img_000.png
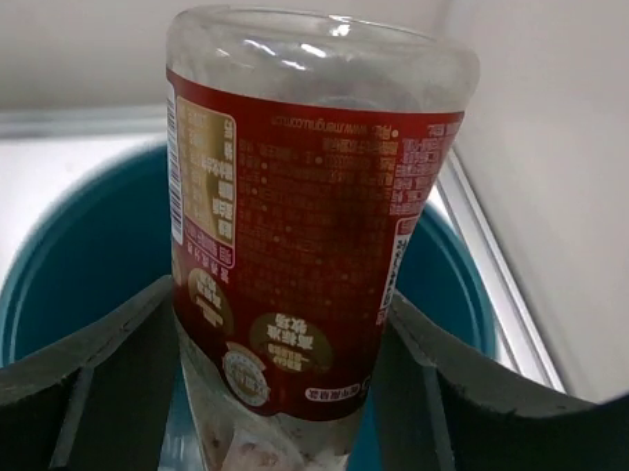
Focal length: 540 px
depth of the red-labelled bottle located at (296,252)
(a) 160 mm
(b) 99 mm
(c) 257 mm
b
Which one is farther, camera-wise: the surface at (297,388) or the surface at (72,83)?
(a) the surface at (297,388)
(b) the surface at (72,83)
b
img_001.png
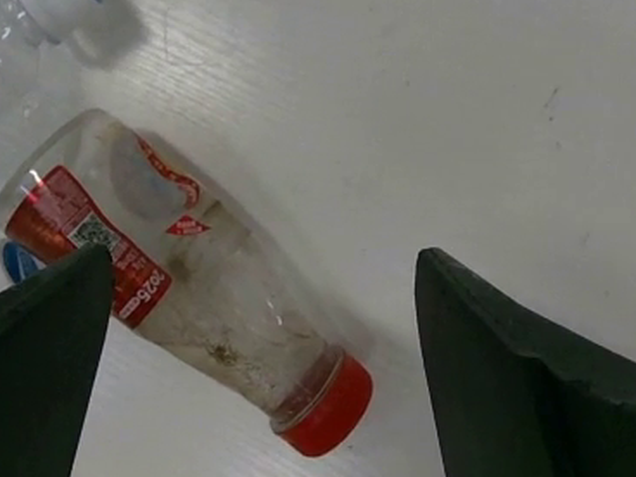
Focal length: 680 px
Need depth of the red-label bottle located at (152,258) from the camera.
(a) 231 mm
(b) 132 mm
a
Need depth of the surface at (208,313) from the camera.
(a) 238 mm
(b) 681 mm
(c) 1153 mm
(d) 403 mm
a
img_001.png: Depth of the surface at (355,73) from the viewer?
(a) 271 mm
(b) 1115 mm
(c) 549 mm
a
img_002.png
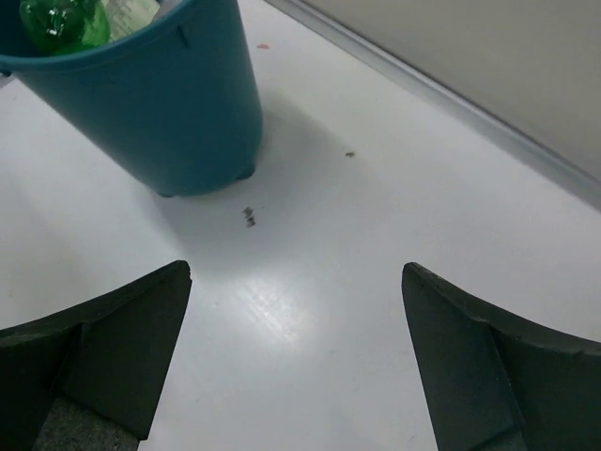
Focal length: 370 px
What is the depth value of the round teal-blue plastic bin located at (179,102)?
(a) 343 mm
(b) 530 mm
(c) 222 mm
a
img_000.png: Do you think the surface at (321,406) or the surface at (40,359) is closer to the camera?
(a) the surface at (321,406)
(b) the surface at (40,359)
b
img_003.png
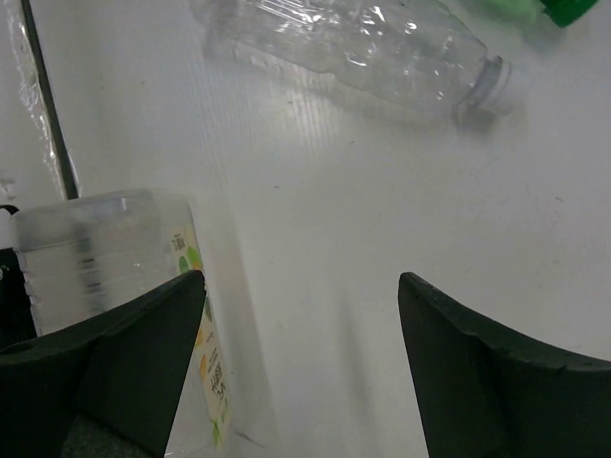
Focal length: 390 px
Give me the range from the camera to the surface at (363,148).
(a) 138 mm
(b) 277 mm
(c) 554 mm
b
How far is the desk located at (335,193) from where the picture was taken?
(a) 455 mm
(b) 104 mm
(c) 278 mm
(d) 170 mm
c
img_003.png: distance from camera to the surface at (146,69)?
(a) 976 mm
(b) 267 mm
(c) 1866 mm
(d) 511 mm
b
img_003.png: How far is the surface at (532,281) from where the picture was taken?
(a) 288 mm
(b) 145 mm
a
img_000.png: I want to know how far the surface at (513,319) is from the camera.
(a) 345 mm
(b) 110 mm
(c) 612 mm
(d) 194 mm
c
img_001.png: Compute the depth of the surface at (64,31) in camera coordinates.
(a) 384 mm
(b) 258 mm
b
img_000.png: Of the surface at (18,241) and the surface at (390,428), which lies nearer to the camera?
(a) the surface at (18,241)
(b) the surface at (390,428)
b
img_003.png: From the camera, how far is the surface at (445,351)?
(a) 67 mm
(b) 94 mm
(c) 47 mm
b
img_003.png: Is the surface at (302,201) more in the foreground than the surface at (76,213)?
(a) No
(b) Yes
a
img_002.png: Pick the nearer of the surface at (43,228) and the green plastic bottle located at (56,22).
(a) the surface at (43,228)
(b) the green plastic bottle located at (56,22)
b
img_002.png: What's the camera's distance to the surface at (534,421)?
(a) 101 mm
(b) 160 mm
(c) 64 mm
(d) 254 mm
c
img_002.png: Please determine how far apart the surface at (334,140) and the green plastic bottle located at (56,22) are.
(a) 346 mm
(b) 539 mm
a
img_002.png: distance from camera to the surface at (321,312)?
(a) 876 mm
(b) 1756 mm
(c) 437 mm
c
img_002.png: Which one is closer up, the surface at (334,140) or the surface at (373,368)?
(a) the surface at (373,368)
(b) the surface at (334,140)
a
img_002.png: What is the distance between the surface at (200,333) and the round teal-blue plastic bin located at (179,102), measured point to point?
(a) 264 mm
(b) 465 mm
a
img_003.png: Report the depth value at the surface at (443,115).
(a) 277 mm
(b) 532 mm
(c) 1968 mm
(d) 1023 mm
a
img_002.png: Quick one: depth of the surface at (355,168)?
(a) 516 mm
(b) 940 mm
a
